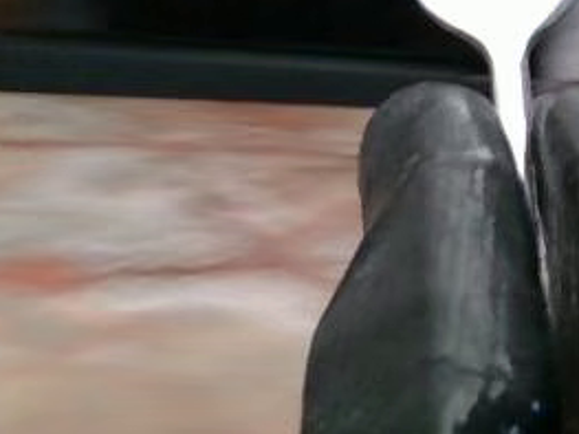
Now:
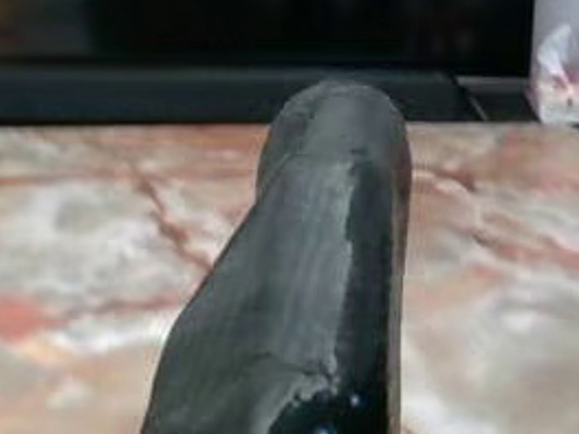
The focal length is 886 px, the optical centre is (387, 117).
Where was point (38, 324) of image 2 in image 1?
[68, 283]
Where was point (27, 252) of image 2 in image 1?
[56, 212]
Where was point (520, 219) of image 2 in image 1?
out of view
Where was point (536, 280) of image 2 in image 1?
out of view
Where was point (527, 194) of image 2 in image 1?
out of view
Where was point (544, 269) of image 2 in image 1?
out of view
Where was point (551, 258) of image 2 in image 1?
out of view
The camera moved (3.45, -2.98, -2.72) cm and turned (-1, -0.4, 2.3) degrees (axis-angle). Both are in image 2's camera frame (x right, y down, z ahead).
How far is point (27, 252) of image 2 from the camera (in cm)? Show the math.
Match in image 1: (56, 212)
Lens distortion: small
With the camera's turn undone = (56, 212) rotated by (1, 0.4, -2.3) degrees = (67, 209)
Disparity in y = 209 − 252 = -43 px
Pixels from centre = 209 − 117 = 92 px
Depth = (focal length × move down − pixels from centre × move ahead) / disparity = (886 × (-2.98) − 92 × (-2.72)) / (-43) = (-2640.28 − (-250.24)) / (-43) = -2390.04 / (-43) = 55.6 cm
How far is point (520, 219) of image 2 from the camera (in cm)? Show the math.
Match in image 1: out of view, so can't triangulate
Depth by eye ≈ 61.8 cm
